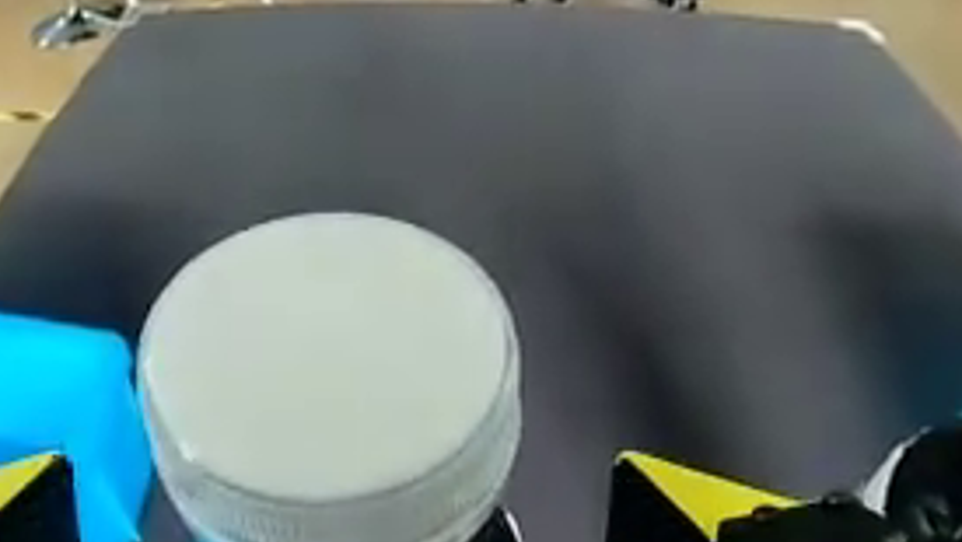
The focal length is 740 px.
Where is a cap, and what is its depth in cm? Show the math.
Location: (327, 361)
Endpoints: (143, 419), (517, 399)
Size in pixels = √((517 - 143)² + (419 - 399)²) = 375 px
Physical size ≈ 3.5 cm
Depth = focal length · physical size / size in pixels = 740 · 3.5 / 375 = 6.9 cm
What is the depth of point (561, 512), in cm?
25.4
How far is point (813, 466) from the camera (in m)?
0.256
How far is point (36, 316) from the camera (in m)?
0.336
